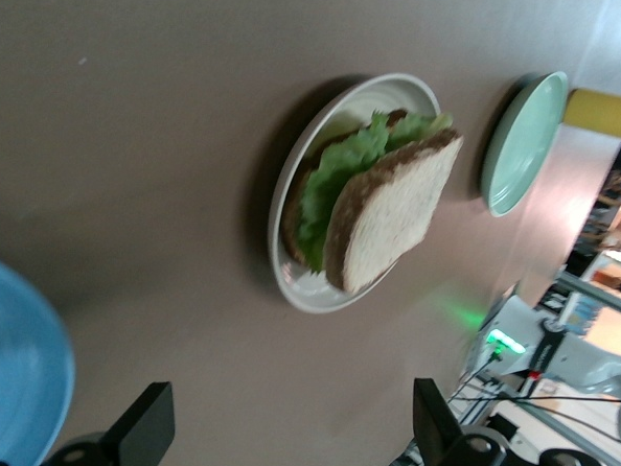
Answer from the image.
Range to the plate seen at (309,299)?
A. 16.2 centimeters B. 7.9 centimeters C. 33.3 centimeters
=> C
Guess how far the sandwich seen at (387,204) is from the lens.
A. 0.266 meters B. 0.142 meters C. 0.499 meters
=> A
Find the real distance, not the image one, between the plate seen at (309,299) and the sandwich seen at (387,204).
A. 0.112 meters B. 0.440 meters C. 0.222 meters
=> A
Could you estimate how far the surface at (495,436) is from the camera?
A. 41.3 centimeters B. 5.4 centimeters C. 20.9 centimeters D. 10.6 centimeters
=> D
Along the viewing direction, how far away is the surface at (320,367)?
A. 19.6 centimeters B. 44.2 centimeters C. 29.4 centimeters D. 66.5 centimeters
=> B
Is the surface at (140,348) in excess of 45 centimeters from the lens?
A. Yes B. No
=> B
